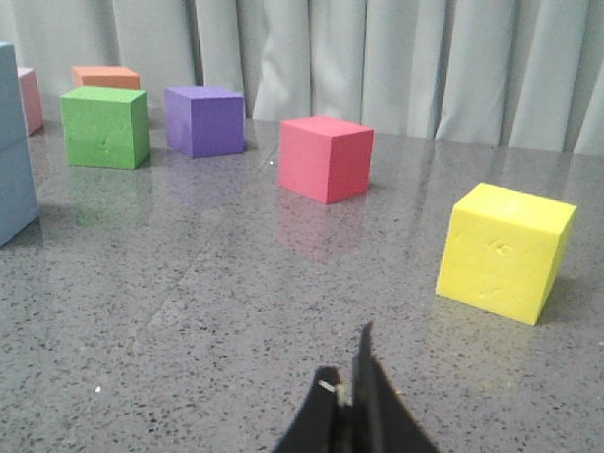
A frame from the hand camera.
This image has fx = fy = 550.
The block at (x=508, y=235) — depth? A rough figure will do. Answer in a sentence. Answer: The z-distance from the camera to the block at (x=508, y=235) is 31 cm.
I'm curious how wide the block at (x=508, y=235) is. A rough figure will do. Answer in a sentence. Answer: The width of the block at (x=508, y=235) is 6 cm.
